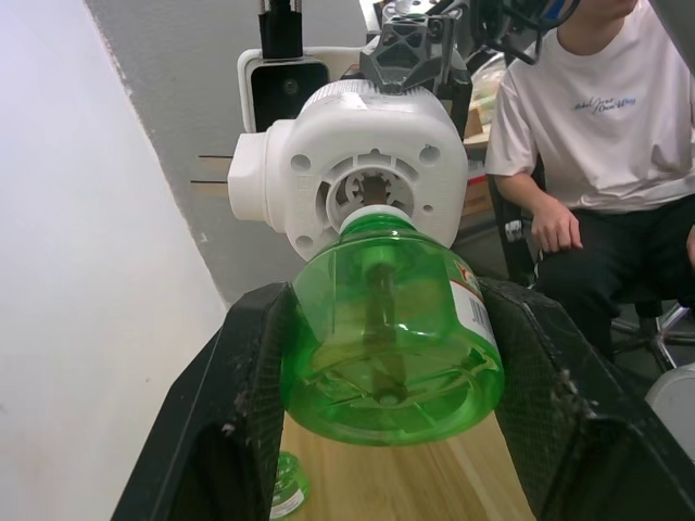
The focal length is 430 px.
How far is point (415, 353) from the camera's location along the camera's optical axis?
0.07 meters

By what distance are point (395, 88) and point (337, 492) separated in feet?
0.99

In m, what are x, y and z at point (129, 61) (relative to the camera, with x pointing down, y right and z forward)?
(-0.291, -0.321, 0.622)

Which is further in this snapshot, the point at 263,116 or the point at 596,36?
the point at 596,36

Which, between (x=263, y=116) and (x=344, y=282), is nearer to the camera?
(x=344, y=282)

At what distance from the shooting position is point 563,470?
0.06 metres

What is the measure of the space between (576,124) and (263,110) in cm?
92.8

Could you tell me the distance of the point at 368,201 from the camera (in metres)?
0.13

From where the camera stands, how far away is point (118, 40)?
2.015ft

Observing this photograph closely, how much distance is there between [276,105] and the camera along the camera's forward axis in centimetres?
20.9

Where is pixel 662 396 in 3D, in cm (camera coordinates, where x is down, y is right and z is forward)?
(9.1, 21.1, 28.9)

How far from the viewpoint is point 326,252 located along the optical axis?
0.312 ft

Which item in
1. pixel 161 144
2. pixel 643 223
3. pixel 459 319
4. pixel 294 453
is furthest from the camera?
pixel 643 223

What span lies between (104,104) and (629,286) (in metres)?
1.05

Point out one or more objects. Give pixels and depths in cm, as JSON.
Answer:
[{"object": "bottle", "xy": [391, 346], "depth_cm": 7.4}, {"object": "person", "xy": [609, 129], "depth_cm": 91.8}]

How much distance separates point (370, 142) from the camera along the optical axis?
4.46 inches

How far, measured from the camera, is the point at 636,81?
89.6cm

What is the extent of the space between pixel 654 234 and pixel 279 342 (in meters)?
1.09
